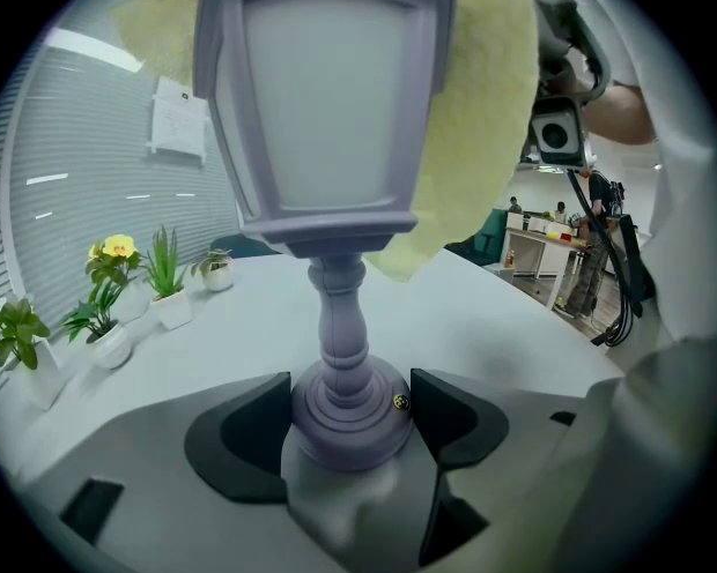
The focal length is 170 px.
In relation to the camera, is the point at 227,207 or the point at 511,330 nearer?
the point at 511,330

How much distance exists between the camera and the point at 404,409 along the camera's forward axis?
0.078m

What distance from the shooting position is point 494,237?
69.78 inches

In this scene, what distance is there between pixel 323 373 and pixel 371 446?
43mm

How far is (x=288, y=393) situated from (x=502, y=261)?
2.651m

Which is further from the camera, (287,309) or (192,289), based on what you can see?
(192,289)

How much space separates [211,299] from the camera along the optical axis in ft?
0.812

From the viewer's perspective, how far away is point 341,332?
6.3 centimetres

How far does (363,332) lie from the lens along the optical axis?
69mm

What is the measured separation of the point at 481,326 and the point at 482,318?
19 mm

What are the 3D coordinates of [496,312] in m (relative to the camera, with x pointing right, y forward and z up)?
(0.181, 0.193, -0.034)

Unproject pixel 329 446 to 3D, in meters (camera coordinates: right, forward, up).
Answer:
(-0.013, 0.064, -0.075)

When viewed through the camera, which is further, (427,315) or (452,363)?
(427,315)

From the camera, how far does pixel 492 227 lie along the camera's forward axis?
1.814 meters

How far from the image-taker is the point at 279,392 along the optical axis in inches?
2.73

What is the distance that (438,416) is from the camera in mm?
61

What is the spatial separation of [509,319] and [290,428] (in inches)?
9.83

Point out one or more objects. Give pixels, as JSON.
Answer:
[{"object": "lamp", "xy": [331, 151]}]
